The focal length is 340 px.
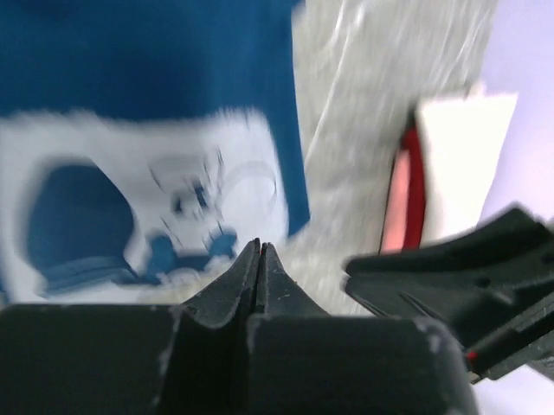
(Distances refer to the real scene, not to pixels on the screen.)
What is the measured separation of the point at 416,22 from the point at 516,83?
290 mm

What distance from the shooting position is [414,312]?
20.9cm

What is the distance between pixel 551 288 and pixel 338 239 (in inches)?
10.33

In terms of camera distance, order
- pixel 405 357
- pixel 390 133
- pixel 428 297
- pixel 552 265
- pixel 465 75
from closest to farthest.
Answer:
pixel 405 357 → pixel 552 265 → pixel 428 297 → pixel 390 133 → pixel 465 75

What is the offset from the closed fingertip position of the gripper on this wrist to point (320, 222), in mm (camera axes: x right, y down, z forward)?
(57, -3, 239)

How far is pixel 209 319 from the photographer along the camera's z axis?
0.227 ft

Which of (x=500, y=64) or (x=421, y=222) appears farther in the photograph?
(x=500, y=64)

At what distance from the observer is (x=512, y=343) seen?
18.9 centimetres

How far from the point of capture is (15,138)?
0.542 ft

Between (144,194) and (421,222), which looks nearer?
(144,194)

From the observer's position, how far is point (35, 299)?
185 mm

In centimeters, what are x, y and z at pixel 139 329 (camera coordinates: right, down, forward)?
(-1.3, 1.2, 3.2)

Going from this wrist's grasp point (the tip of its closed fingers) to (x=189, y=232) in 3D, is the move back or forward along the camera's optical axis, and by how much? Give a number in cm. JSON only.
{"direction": "forward", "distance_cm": 6.9}

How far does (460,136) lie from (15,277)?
50.7cm

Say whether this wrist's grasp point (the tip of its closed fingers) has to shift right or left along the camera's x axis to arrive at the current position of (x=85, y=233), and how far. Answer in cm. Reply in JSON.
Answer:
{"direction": "left", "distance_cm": 10.2}

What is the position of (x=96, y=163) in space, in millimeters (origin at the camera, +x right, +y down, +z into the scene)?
(-99, -26, 187)

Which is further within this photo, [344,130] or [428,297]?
[344,130]

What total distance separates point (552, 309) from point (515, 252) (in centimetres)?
4.2

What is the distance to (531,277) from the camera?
17.1 cm

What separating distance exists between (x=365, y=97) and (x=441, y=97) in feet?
0.65

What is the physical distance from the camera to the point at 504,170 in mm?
602

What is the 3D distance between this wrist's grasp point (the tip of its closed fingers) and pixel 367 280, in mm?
93

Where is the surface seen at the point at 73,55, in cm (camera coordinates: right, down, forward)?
(-10.3, -7.8, 17.0)

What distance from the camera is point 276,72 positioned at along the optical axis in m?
0.26

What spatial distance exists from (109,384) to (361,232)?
45.1 centimetres

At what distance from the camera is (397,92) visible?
16.37 inches

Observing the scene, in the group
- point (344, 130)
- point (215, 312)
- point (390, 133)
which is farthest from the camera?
point (390, 133)
